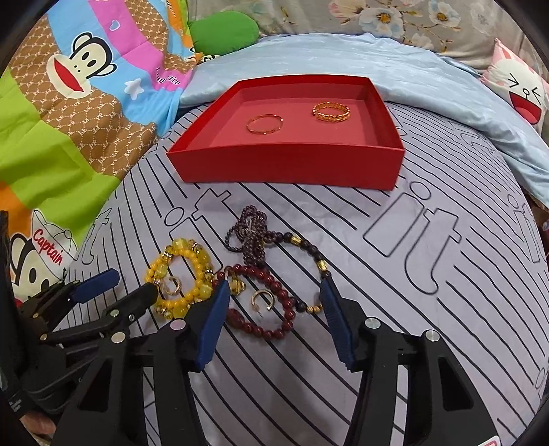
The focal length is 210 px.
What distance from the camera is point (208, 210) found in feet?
0.688

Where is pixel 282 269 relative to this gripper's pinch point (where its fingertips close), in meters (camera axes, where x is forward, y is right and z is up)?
(0.034, 0.004, 0.007)

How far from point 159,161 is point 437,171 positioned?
388 millimetres

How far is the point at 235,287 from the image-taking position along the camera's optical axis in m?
0.157

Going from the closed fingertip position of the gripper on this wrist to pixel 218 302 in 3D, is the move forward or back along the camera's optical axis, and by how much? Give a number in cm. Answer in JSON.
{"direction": "back", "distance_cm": 3.1}

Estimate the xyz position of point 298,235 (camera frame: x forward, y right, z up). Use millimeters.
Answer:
(176, 19, -4)

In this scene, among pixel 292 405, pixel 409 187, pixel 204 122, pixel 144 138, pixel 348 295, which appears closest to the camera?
pixel 292 405

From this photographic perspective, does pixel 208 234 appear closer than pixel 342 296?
No

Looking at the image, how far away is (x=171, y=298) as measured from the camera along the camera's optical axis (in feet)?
0.534

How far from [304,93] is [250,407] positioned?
429mm

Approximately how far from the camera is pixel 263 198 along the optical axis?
206mm

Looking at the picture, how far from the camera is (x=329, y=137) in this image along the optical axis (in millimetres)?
247

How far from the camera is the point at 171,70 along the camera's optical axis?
440 mm

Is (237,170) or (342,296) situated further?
(237,170)

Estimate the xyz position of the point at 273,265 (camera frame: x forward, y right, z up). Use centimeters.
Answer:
(16.6, -0.2, -2.7)

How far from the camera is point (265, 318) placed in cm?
14.4

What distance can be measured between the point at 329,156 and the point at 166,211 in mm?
183

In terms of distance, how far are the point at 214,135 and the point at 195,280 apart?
0.727 ft

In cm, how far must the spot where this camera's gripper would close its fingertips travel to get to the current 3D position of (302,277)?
3.3

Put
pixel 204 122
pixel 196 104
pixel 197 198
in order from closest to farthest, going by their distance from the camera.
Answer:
pixel 197 198, pixel 204 122, pixel 196 104

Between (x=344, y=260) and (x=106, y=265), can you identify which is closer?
(x=344, y=260)

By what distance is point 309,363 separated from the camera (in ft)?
0.397

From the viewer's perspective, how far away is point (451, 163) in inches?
7.61

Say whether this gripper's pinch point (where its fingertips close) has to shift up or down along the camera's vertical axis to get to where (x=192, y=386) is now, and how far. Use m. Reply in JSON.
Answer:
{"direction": "down", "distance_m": 0.081}

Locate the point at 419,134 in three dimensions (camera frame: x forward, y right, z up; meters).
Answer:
(0.232, 0.207, 0.139)

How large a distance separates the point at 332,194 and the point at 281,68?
38.0cm

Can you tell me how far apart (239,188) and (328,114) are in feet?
0.620
